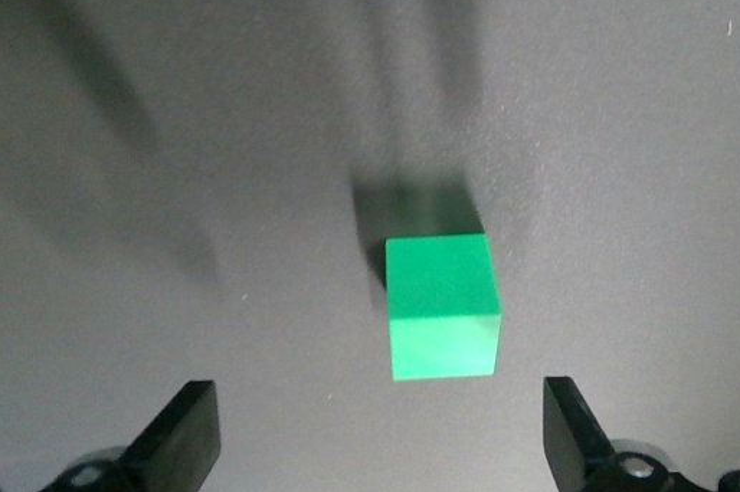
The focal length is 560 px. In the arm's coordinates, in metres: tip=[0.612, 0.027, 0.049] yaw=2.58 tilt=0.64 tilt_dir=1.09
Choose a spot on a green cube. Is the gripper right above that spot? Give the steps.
Green cube: pixel (444, 299)
Where the gripper would land: (378, 276)
Error right in the image ≈ 0.021 m
Error up in the image ≈ 0.018 m (measured parallel to the ground, though from here the point appears below the landing spot)
Image right, in the arm's axes = (cos(yaw), sin(yaw)) = (cos(2.58), sin(2.58)) = (-0.846, 0.533)
Image up, in the arm's axes = (-sin(yaw), cos(yaw)) = (-0.533, -0.846)
Move = error right · image right + error up · image up = 0.021 · (-0.846, 0.533) + 0.018 · (-0.533, -0.846) = (-0.027, -0.004) m
Target = tip + move = (0.612, 0.027) + (-0.027, -0.004) = (0.585, 0.023) m
Length of the move = √((-0.027)² + (-0.004)²) = 0.027 m
Lined up (within 0.02 m)? 0.027 ≥ 0.02, so no
